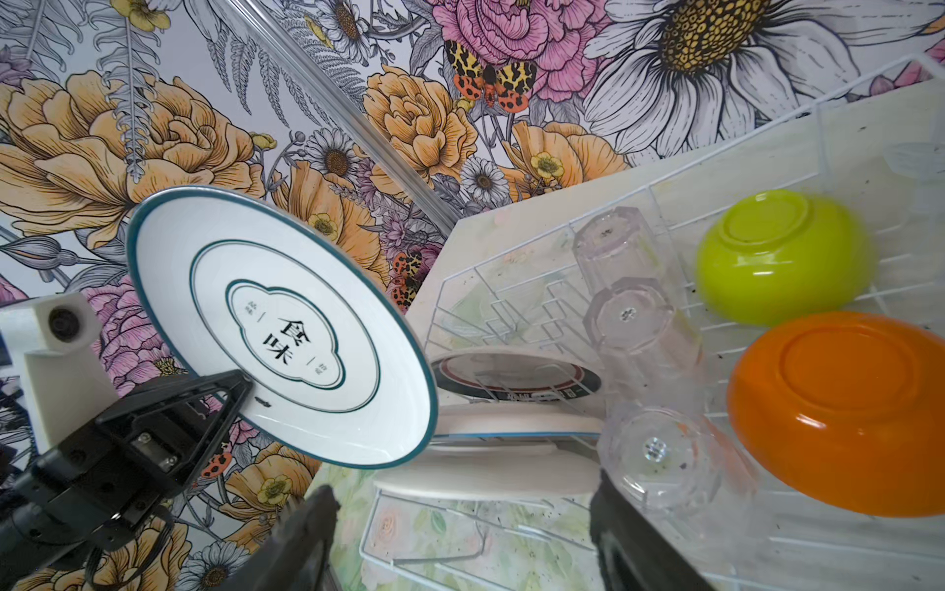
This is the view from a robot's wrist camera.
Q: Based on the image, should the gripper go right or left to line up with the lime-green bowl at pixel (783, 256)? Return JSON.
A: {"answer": "right"}
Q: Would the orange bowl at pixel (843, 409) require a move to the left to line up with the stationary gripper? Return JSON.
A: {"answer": true}
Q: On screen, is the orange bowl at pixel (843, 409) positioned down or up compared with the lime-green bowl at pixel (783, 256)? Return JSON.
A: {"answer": "down"}
